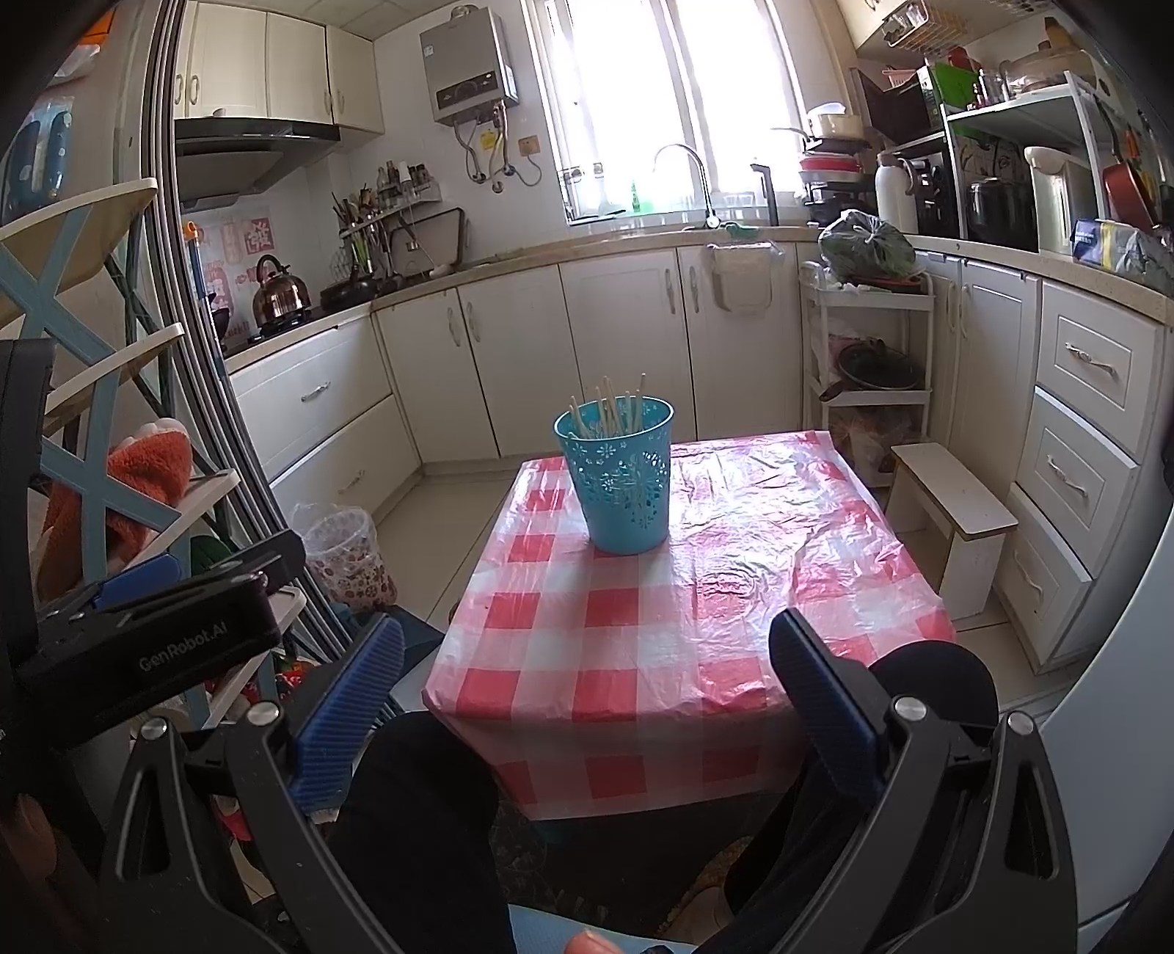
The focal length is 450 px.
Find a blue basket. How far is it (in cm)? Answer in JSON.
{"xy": [621, 475], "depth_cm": 47.3}
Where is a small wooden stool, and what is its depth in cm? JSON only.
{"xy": [931, 485], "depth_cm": 77.4}
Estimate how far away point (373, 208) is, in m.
1.622
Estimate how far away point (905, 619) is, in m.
0.342
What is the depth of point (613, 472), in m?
0.472
